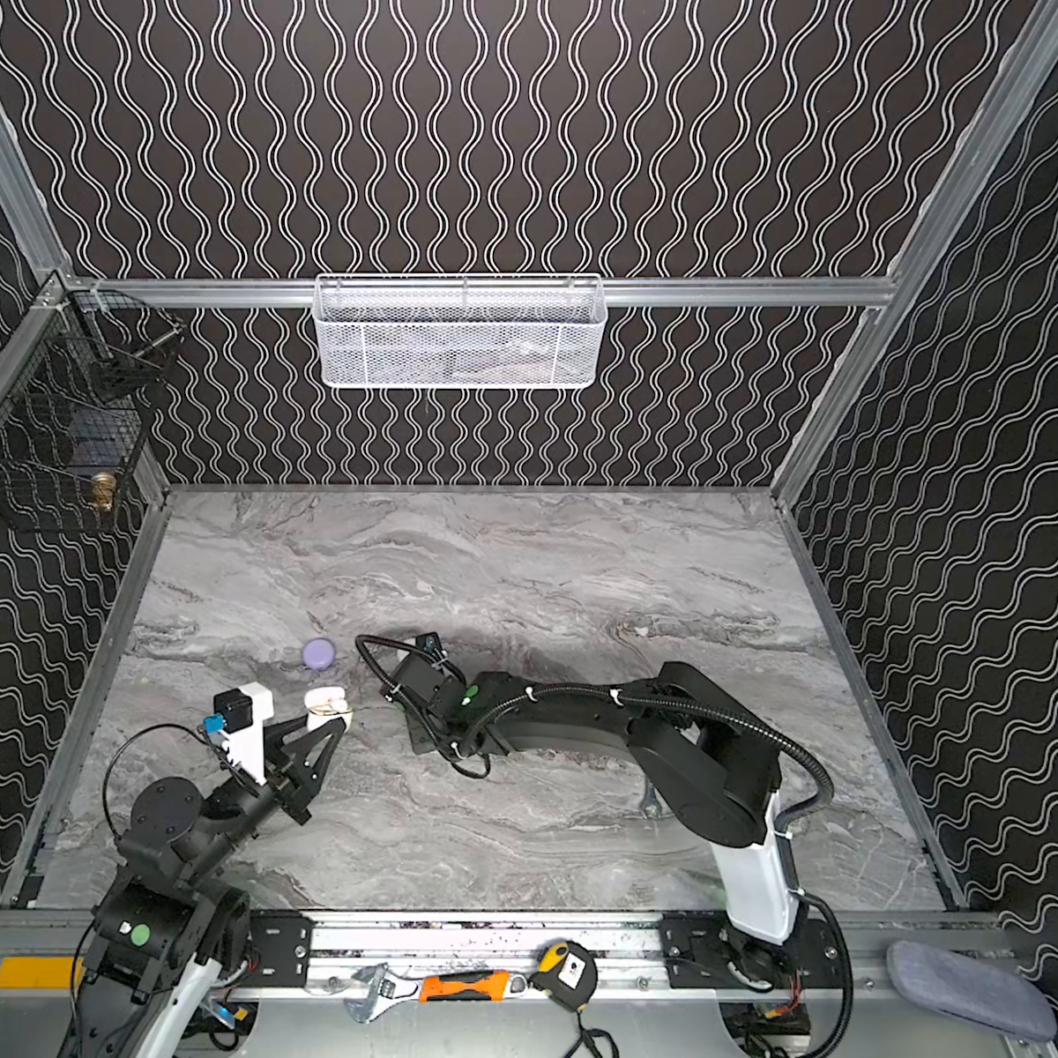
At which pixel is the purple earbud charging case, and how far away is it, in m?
(319, 654), 1.004 m
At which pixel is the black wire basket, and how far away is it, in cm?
(57, 441), 95.8 cm
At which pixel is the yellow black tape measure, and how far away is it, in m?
(566, 972), 0.721 m
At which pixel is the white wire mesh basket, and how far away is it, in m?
(384, 332), 1.038 m
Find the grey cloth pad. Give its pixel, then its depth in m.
(974, 991), 0.713 m
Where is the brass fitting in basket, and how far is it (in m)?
(101, 482), 0.832 m
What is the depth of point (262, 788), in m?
0.638
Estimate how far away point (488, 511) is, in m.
1.194
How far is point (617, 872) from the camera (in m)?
0.822
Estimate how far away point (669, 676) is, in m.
0.550
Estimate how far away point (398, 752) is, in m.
0.917
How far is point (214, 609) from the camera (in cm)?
106.6
